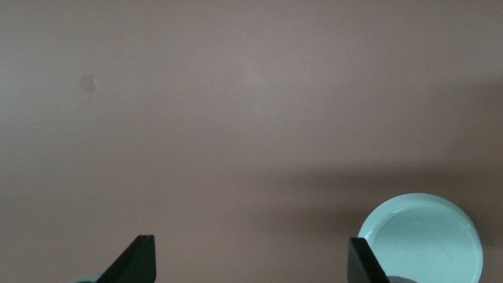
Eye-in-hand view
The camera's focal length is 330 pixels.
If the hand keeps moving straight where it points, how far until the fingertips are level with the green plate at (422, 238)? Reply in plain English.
Counting only the direction the gripper points, the green plate at (422, 238) is ahead of the jaw tips by 0.289 meters.
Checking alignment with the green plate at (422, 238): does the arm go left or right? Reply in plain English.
With respect to the fingers, the green plate at (422, 238) is located on the right.
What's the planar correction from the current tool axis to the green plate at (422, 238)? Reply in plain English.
Aligning the claw with the green plate at (422, 238) in gripper coordinates takes 0.223 meters to the right and 0.132 meters down.
